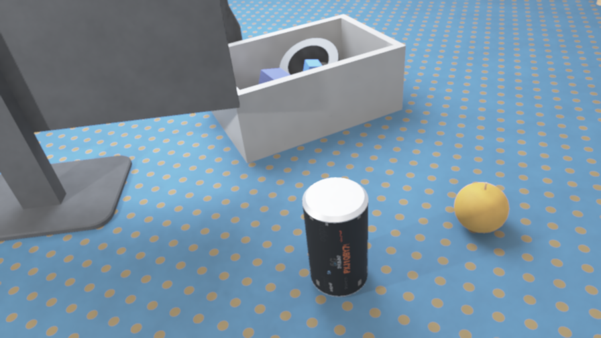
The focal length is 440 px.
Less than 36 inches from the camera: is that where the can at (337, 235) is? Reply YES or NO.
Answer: YES
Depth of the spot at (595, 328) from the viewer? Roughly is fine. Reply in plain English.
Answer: In camera coordinates, the spot at (595, 328) has a depth of 17 inches.
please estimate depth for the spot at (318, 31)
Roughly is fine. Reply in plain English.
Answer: In this image, the depth of the spot at (318, 31) is roughly 34 inches.
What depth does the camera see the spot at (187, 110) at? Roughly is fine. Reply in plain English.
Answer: Judging by eye, the spot at (187, 110) is 24 inches from the camera.
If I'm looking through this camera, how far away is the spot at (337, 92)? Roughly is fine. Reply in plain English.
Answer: The range from the camera to the spot at (337, 92) is 28 inches.
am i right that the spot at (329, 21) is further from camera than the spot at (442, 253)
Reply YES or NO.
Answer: YES
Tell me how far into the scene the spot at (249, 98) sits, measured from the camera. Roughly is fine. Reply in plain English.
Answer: Measured from the camera, the spot at (249, 98) is 26 inches away.
